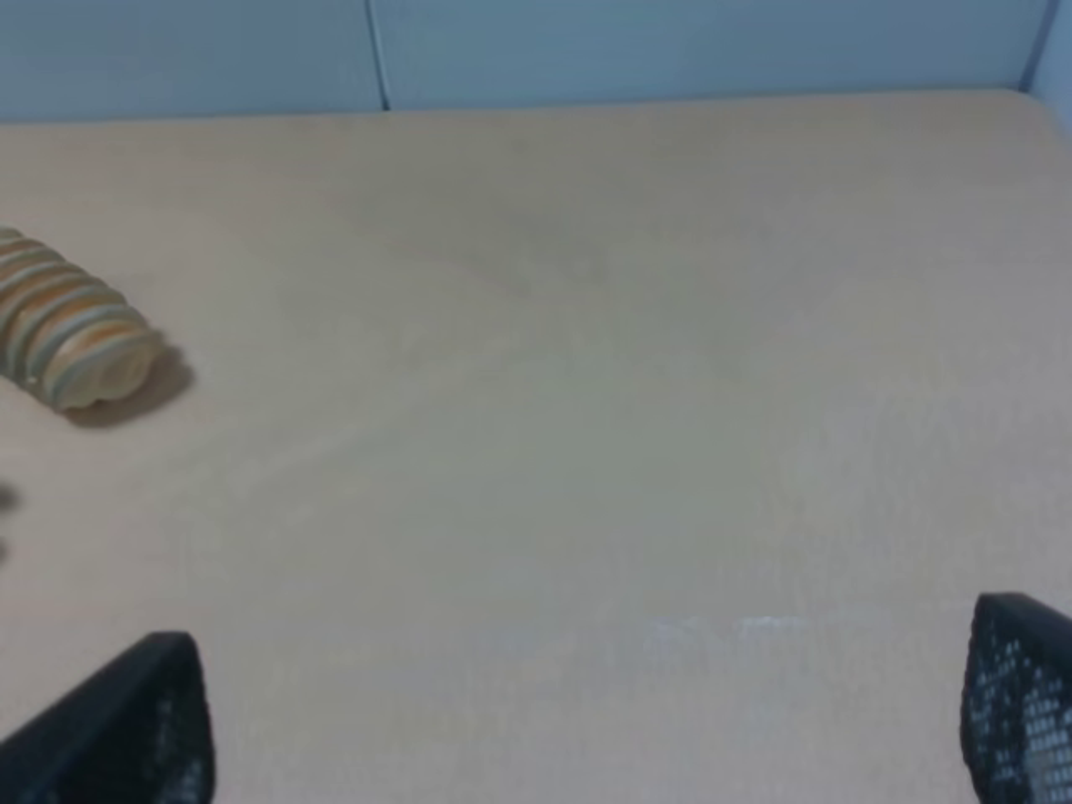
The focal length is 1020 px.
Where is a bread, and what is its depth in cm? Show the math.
Position in the image: (76, 344)
Endpoints: (19, 386), (91, 275)
Apparent size = √((91 - 19)² + (386 - 275)²) = 132 px
Actual size ≈ 6.1 cm
Depth = focal length · actual size / apparent size = 1020 · 6.1 / 132 = 47.1 cm
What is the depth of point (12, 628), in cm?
40.9
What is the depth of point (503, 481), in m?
0.46
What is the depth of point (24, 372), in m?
0.47
